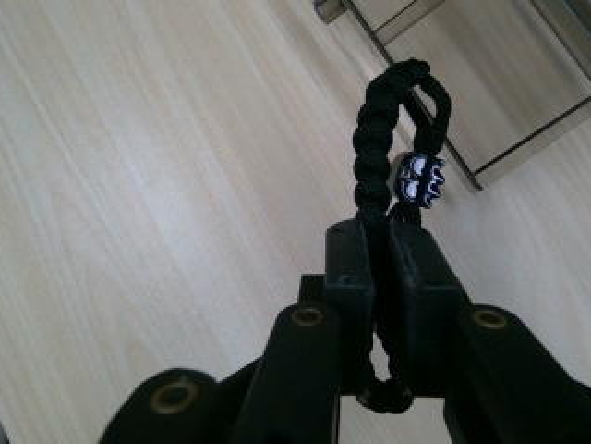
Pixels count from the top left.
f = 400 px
Tell me the distance from the viewpoint to point (152, 182). 8.0 inches.
Point (104, 346) is how far from the camera? 7.8 inches.
How much distance lies between point (521, 115) and point (289, 198), point to point? 4.7 inches.
Judging from the image, how far is point (152, 182) from point (482, 211)? 6.3 inches.
Find the depth of point (521, 115). 7.3 inches.
How distant is point (542, 47) from point (54, 161)? 9.8 inches.
please estimate depth for point (542, 47) 7.3 inches.
What is the distance between the camera and point (482, 211)? 7.2 inches.
